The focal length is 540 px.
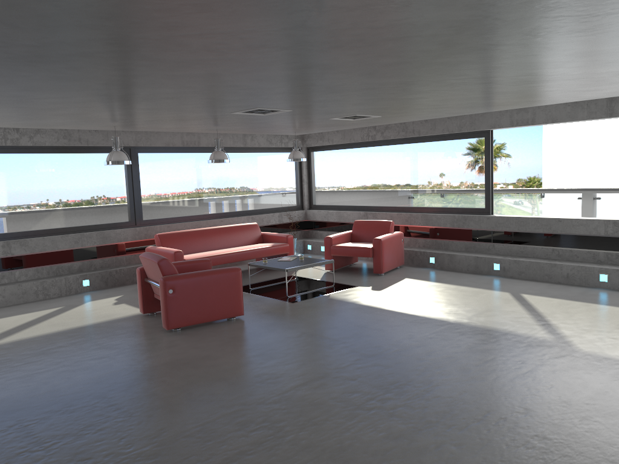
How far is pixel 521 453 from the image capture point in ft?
11.2

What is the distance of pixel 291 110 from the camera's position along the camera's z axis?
6834 mm

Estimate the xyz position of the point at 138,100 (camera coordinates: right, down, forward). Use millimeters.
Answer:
(-1746, -1344, 5480)

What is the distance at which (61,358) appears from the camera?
564cm

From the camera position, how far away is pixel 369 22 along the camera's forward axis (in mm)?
2950

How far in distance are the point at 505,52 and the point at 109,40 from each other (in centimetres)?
271

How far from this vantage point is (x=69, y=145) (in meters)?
9.07

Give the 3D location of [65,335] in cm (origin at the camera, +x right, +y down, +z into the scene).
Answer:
(-296, 125, 651)

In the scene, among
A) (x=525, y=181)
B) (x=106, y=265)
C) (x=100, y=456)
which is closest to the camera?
(x=100, y=456)

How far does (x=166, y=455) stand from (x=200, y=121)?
207 inches

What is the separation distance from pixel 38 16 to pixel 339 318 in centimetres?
497

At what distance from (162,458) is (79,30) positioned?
2.67 meters

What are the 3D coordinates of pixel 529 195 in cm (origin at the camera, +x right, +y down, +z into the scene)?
(465, -77, 1132)

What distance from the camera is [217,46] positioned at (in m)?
3.35

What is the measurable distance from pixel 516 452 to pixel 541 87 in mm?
3905

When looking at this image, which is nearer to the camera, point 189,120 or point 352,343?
point 352,343

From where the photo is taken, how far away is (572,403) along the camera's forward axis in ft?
13.4

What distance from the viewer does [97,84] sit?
4505mm

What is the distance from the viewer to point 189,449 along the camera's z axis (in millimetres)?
3637

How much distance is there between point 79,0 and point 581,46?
327cm

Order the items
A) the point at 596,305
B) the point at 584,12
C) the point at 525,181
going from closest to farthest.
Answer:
the point at 584,12, the point at 596,305, the point at 525,181

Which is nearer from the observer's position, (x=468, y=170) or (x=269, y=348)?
(x=269, y=348)

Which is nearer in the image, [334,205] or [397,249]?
[397,249]
